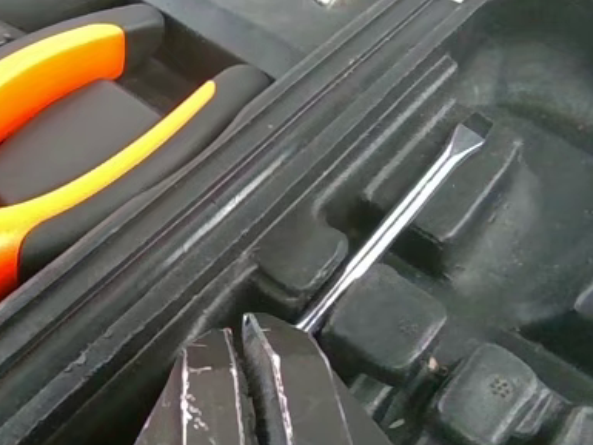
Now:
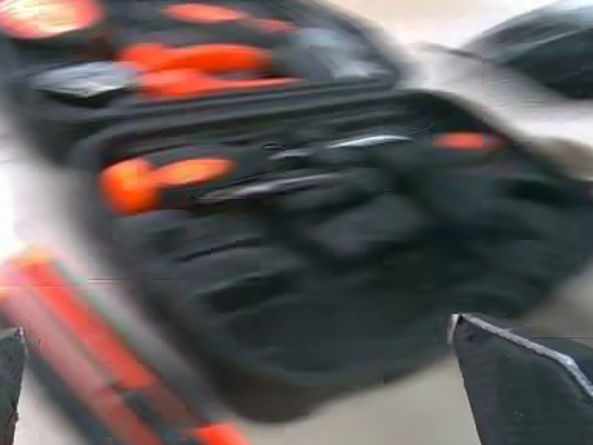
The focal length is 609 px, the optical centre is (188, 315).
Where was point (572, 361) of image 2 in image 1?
on the gripper
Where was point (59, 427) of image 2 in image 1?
out of view
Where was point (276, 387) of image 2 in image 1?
out of view
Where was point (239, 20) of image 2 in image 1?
out of view
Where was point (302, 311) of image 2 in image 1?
out of view
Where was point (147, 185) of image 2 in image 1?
out of view
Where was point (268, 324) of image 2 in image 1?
out of view
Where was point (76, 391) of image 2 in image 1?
out of view
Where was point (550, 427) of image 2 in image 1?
on the gripper
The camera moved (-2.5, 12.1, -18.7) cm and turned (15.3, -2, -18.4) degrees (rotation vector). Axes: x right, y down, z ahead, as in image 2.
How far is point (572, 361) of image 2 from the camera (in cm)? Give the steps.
In image 1: it moves with the camera, so can't triangulate
Depth ≈ 7.1 cm
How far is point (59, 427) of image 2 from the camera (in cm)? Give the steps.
In image 1: out of view, so can't triangulate
Depth ≈ 17.1 cm
